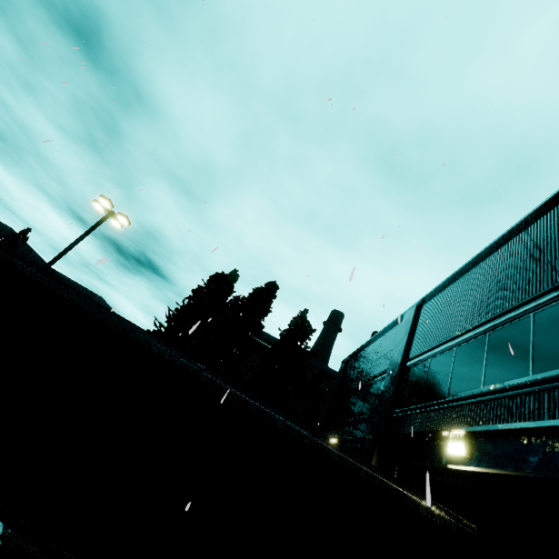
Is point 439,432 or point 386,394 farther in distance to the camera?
point 386,394

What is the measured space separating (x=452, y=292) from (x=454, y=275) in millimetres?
520

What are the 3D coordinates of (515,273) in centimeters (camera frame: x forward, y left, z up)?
(666, -536, 15)

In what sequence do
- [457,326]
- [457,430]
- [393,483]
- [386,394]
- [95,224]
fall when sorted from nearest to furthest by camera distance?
[393,483]
[457,430]
[457,326]
[386,394]
[95,224]

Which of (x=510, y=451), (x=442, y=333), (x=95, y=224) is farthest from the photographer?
(x=95, y=224)

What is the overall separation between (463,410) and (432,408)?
117cm

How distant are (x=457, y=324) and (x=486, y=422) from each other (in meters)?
3.17

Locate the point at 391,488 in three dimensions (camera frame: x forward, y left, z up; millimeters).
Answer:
(4104, -1544, -2914)

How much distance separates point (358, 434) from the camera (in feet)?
35.5

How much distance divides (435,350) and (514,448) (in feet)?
13.0

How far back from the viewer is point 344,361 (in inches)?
720

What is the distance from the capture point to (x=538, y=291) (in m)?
5.71

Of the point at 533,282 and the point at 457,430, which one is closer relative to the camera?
the point at 457,430

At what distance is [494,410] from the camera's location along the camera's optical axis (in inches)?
209

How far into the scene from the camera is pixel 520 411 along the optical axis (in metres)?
4.79

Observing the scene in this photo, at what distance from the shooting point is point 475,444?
5.34m

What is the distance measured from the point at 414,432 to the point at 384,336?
22.7 feet

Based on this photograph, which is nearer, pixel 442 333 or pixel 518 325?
pixel 518 325

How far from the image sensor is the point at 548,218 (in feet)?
21.3

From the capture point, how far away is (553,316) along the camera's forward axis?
17.2 feet

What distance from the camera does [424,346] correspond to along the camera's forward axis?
30.1 ft

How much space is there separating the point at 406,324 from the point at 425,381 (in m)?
3.04

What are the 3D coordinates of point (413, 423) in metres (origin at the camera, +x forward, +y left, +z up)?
(7.67, -3.46, -3.75)
